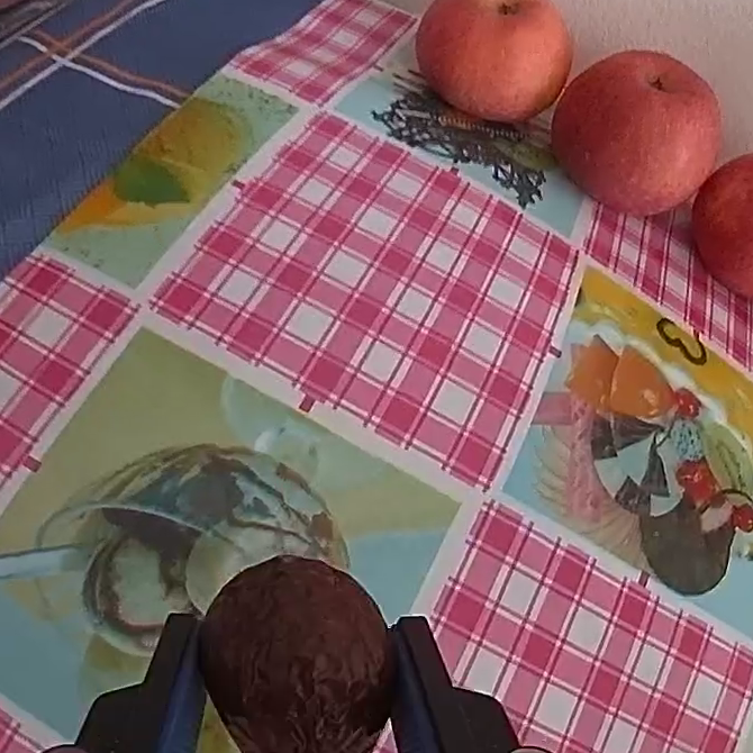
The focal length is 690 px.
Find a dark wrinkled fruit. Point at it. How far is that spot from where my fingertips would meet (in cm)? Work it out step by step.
Where the fingertips would meet: at (287, 631), depth ~ 13.1 cm
Dark wrinkled fruit: at (298, 656), depth ~ 10.2 cm
Forward = object depth - fingertip depth = 10.2 - 13.1 = -2.9 cm
Right of the fingertips ~ 0.2 cm
Down from the fingertips ~ -0.3 cm
Total distance = sqrt(forward**2 + right**2 + down**2) = sqrt((-2.9)**2 + 0.2**2 + (-0.3)**2) = 2.9 cm
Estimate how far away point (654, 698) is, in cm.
18.8
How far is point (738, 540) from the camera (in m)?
0.213
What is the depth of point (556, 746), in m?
0.179
